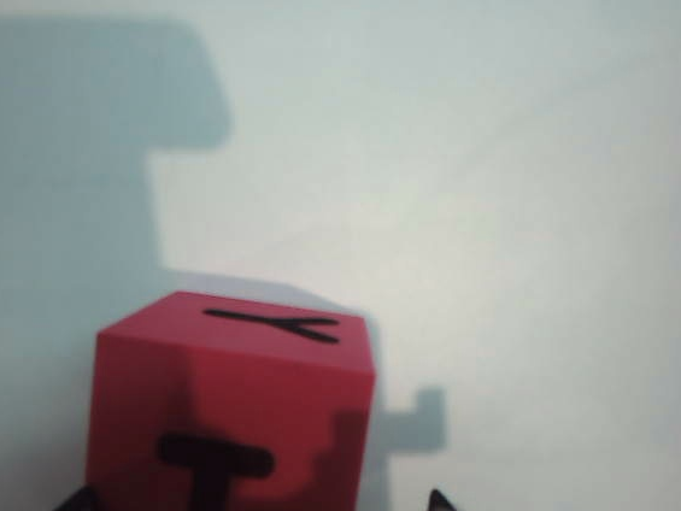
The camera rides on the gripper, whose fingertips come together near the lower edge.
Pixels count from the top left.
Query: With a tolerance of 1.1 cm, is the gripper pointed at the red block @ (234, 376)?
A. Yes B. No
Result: B. No
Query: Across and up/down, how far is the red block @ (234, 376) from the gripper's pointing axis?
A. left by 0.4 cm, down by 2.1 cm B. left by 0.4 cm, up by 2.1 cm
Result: B. left by 0.4 cm, up by 2.1 cm
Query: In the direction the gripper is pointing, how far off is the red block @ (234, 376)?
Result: 1.0 cm
